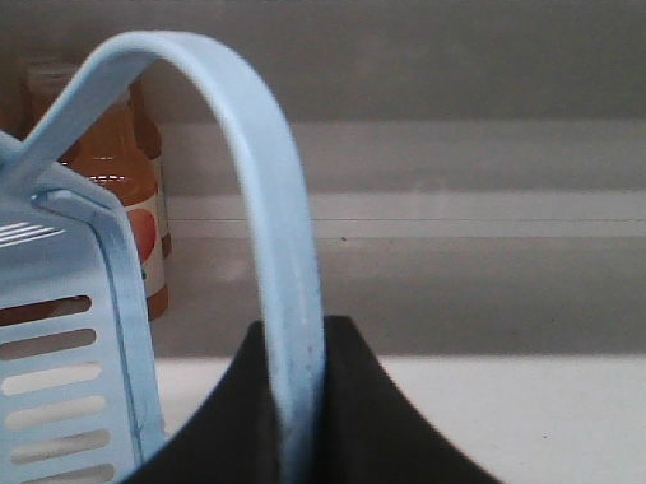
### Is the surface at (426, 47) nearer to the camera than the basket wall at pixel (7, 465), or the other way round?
the basket wall at pixel (7, 465)

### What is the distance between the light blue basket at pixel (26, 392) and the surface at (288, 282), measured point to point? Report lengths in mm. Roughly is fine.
237 mm

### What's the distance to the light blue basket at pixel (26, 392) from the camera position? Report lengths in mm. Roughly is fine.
280 mm

